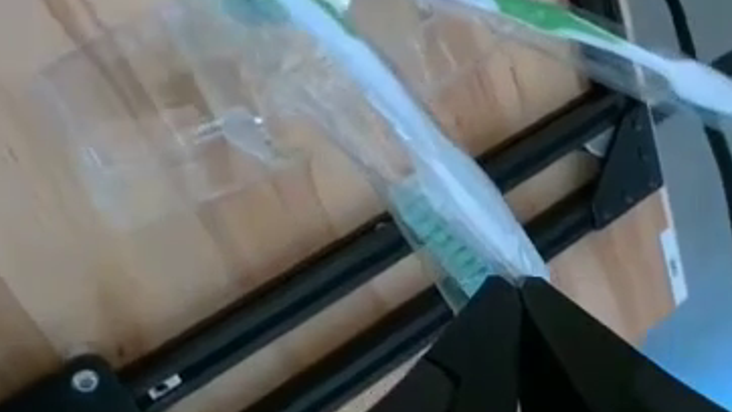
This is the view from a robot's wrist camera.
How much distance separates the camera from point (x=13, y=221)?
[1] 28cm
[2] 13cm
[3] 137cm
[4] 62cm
1
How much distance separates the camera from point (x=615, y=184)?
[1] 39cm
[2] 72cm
1
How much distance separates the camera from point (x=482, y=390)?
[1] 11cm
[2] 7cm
2
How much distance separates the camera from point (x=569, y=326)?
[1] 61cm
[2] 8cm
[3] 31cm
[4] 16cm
2
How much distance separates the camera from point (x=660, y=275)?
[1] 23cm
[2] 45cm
2
